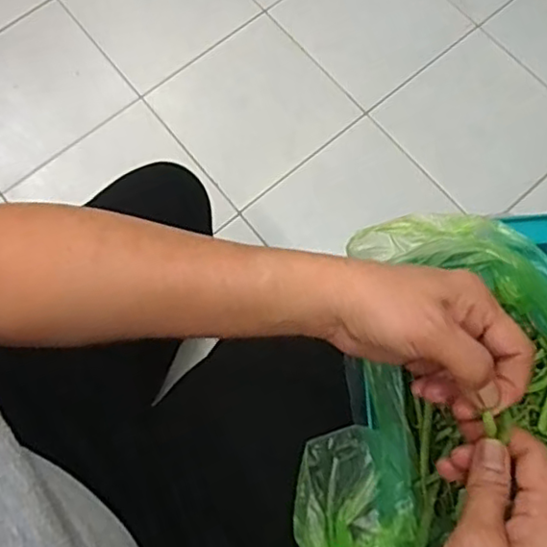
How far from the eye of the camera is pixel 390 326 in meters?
0.328

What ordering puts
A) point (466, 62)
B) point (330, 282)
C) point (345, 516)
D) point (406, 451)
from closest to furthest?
1. point (330, 282)
2. point (345, 516)
3. point (406, 451)
4. point (466, 62)

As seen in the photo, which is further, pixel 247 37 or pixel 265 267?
pixel 247 37

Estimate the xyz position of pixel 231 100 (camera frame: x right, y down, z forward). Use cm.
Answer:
(-8.0, -33.2, 114.9)

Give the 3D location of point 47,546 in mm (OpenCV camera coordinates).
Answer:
(-78, 93, 241)

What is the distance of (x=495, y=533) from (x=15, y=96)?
3.777ft

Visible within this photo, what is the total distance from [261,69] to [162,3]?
0.835ft

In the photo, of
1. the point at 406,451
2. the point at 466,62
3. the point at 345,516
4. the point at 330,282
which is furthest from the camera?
the point at 466,62

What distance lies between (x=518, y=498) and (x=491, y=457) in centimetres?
2.3

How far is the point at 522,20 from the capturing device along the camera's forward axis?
116.5 cm

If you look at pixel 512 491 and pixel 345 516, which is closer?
pixel 512 491

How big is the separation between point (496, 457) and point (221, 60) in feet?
3.254

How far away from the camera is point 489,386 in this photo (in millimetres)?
331

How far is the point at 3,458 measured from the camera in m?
0.251

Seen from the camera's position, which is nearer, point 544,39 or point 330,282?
point 330,282

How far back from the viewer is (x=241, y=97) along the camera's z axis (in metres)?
1.148

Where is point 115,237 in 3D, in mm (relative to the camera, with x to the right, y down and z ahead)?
(-86, -21, 344)

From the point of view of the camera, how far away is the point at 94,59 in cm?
117.4

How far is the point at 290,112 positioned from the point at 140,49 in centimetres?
32.6

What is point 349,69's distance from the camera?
1157 mm

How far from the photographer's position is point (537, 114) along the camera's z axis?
1.115 meters

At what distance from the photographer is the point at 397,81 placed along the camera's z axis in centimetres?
114.5

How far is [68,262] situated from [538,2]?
3.917ft
